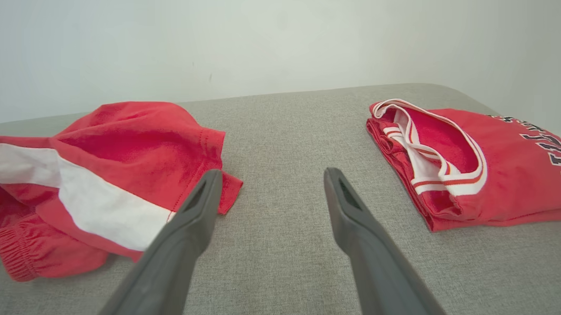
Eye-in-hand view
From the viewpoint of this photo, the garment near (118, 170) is 20 centimetres away.
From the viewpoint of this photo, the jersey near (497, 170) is 21 centimetres away.
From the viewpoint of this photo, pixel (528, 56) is 63 centimetres away.
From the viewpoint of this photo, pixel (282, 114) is 38 centimetres away.
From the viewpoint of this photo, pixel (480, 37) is 60 centimetres away.
